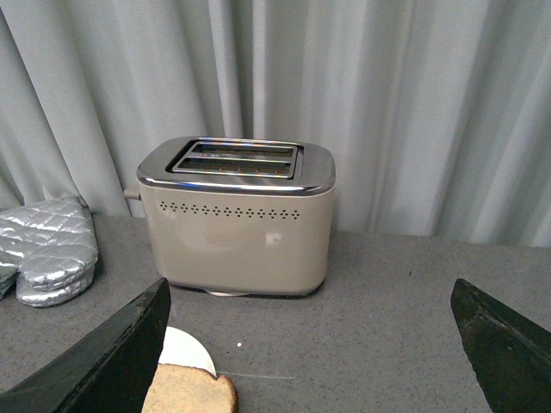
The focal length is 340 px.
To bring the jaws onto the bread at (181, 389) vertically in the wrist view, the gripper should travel 263 mm down.
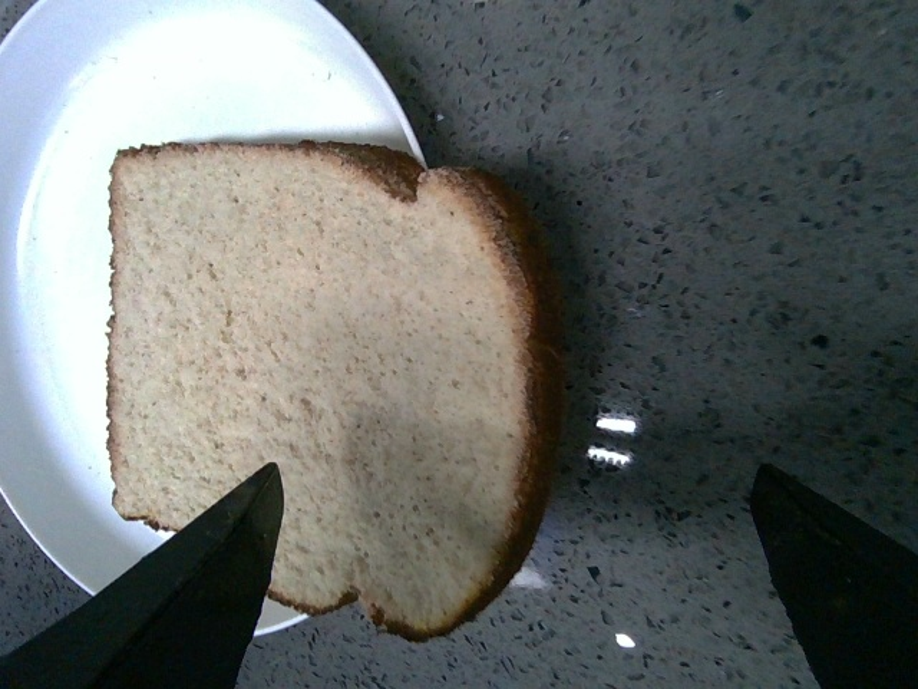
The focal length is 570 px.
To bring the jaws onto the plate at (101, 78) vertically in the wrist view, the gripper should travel 56 mm up.
